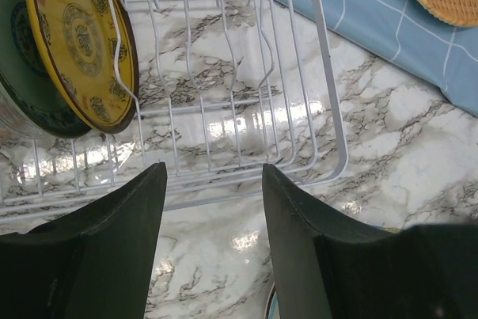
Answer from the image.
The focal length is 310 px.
The yellow patterned plate @ (78, 34) is located 16.0cm from the end effector's fingertips.
With respect to the fingers, the teal plate @ (7, 58) is located on the left.
